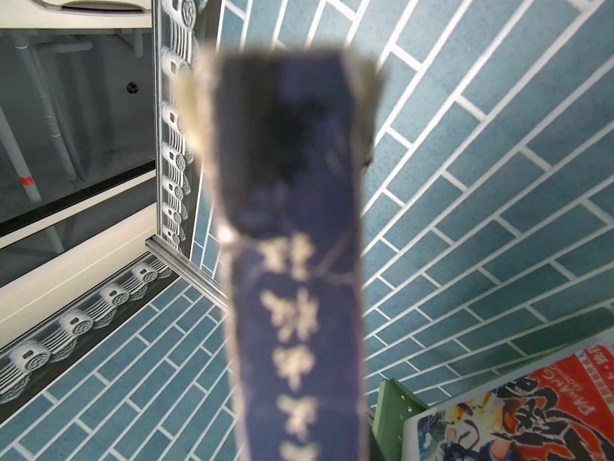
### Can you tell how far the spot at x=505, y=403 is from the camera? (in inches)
9.2 in.

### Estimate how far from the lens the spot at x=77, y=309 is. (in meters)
0.579 m.

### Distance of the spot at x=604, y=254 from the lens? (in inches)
10.9 in.

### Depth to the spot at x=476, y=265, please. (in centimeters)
35.2 cm.

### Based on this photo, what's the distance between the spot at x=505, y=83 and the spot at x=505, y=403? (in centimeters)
28.8 cm.

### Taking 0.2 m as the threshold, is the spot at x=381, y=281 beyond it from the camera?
Yes.

